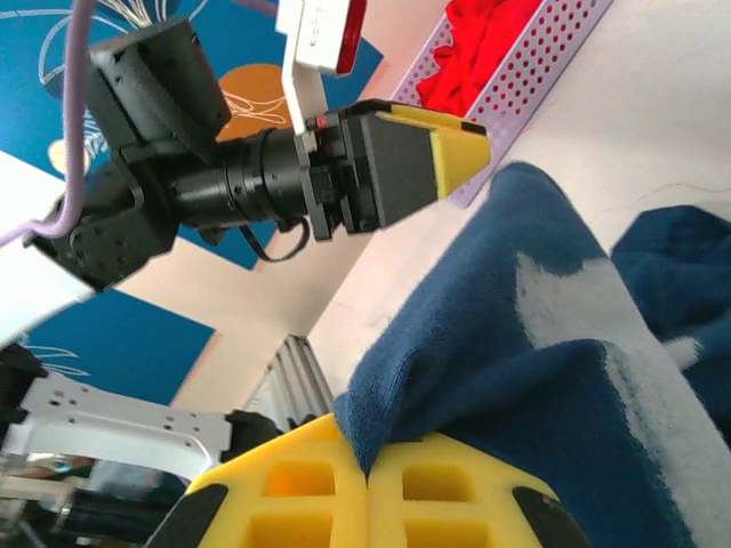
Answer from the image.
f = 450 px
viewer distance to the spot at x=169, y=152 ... 25.7 centimeters
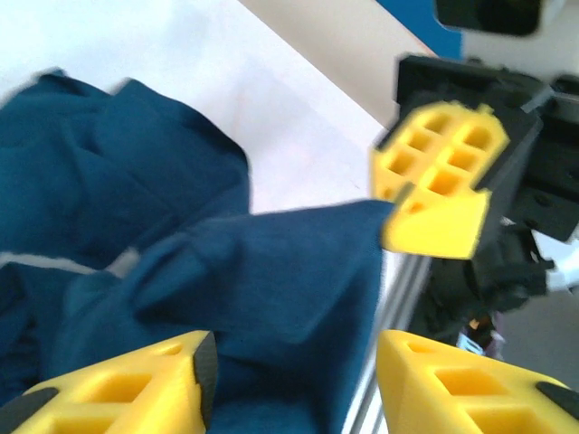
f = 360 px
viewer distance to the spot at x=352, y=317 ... 14.7 centimeters
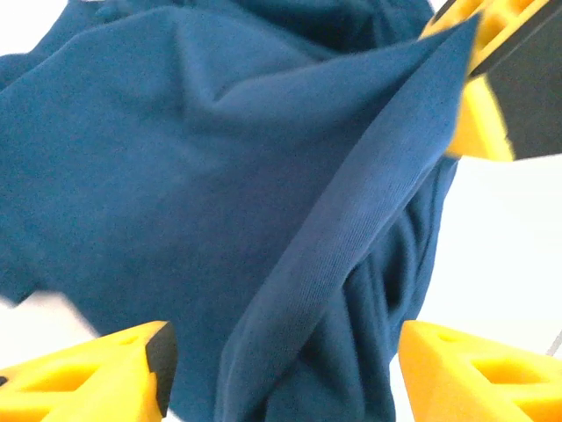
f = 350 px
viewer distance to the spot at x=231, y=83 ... 19.6 centimeters
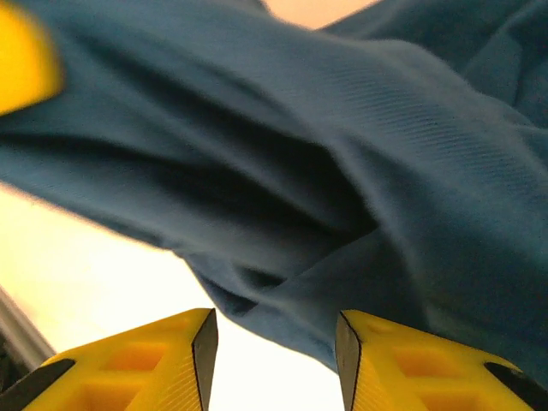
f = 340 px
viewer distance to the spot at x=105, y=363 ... 6.4 centimeters
